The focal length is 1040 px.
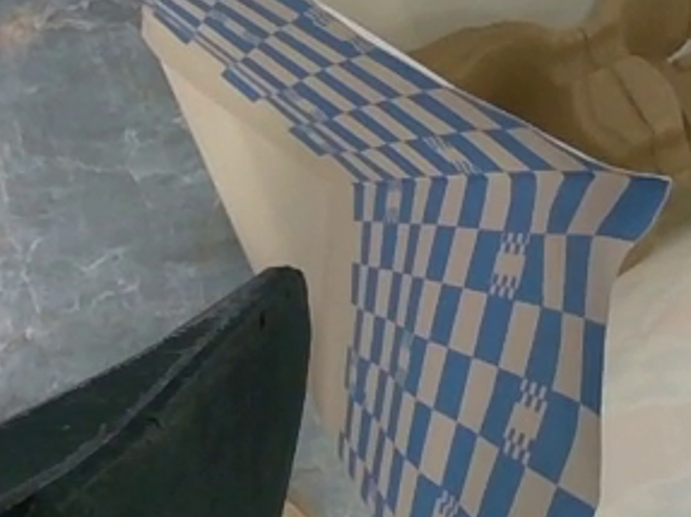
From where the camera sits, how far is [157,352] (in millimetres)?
117

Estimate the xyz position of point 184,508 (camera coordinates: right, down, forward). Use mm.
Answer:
(-14, 23, 104)

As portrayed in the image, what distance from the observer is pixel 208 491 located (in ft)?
0.364

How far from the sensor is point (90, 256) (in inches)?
15.39

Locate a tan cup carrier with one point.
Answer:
[684, 75]

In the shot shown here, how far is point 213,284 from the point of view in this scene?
398 millimetres

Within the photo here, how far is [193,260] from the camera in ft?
1.299

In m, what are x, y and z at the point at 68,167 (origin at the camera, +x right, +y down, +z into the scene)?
(-0.094, -0.033, 0.386)

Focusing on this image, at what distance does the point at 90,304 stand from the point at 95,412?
299mm

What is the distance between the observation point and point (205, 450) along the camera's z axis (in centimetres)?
10.9

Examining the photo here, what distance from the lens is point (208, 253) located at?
396 mm

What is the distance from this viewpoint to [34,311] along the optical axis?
1.282ft
